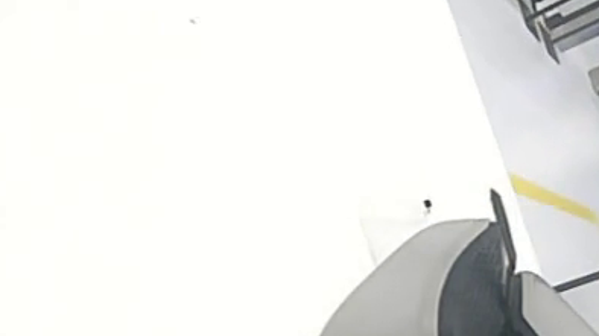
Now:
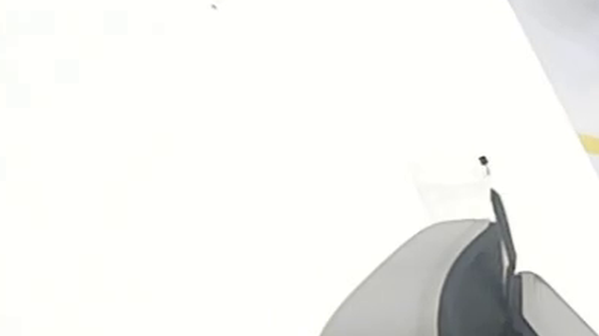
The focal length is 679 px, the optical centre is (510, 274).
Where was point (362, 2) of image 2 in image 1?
[333, 31]
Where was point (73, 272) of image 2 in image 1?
[35, 266]
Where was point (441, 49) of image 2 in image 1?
[399, 86]
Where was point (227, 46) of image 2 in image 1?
[204, 59]
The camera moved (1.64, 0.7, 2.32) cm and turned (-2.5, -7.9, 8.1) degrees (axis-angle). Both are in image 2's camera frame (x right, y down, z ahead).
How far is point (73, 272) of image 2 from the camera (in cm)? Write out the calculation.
Match in image 1: (35, 266)
Lens distortion: small
Corrected for the turn = (35, 266) rotated by (2.5, 7.9, -8.1) degrees = (164, 294)
Shift in x = 164 - 73 = 91 px
Pixels from centre = 164 - 510 = -346 px
Depth = (focal length · move right - pixels from centre · move ahead) / shift = (679 · 1.64 - (-346) · 2.32) / 91 = (1113.56 - (-802.72)) / 91 = 1916.28 / 91 = 21.1 cm
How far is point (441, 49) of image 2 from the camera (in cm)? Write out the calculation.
Match in image 1: (399, 86)
Lens distortion: small
Corrected for the turn = (399, 86) rotated by (2.5, 7.9, -8.1) degrees = (465, 68)
Shift in x = 465 - 441 = 24 px
Pixels from centre = 465 - 510 = -45 px
Depth = (focal length · move right - pixels from centre · move ahead) / shift = (679 · 1.64 - (-45) · 2.32) / 24 = (1113.56 - (-104.4)) / 24 = 1217.96 / 24 = 50.7 cm
